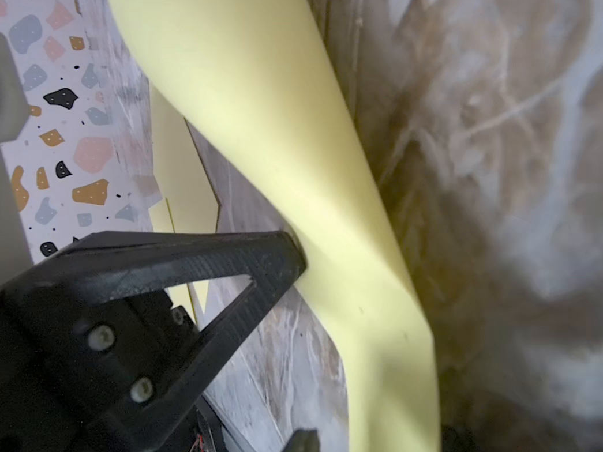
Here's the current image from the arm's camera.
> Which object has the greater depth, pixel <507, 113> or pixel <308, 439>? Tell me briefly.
Between pixel <507, 113> and pixel <308, 439>, the object deeper in the scene is pixel <308, 439>.
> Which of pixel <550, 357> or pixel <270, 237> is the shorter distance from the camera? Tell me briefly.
Comparing pixel <550, 357> and pixel <270, 237>, the smaller distance from the camera belongs to pixel <550, 357>.
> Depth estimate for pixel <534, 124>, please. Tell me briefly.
In this image, the depth of pixel <534, 124> is roughly 2.2in.
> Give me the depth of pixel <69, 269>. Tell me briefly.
The estimated depth of pixel <69, 269> from the camera is 5.2in.
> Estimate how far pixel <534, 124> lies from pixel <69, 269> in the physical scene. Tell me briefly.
The Euclidean distance from pixel <69, 269> to pixel <534, 124> measures 5.2in.
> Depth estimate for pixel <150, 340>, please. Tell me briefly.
Along the camera's viewing axis, pixel <150, 340> is 5.9in out.
